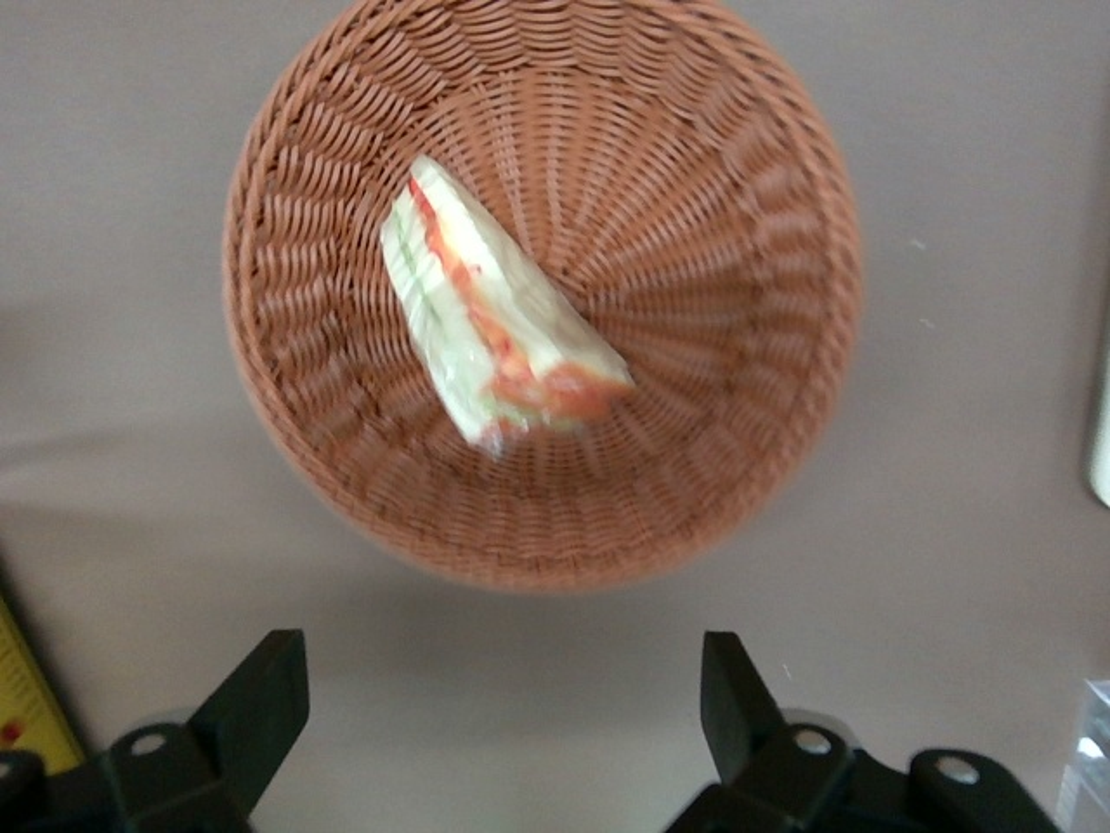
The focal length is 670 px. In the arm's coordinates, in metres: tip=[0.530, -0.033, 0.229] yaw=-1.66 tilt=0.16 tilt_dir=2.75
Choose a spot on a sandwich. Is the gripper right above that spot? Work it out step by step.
Sandwich: at (495, 328)
Going straight down, the gripper lands at: (554, 390)
Error right in the image ≈ -0.016 m
Error up in the image ≈ 0.057 m
Image right, in the arm's axes = (cos(yaw), sin(yaw)) = (cos(-1.66), sin(-1.66)) = (-0.089, -0.996)
Image up, in the arm's axes = (-sin(yaw), cos(yaw)) = (0.996, -0.089)
Move = error right × image right + error up × image up = -0.016 × (-0.089, -0.996) + 0.057 × (0.996, -0.089) = (0.058, 0.011) m
New position = tip + move = (0.530, -0.033) + (0.058, 0.011) = (0.588, -0.022) m
Length of the move = √(0.058² + 0.011²) = 0.059 m
Lined up (within 0.02 m)? 0.059 ≥ 0.02, so no
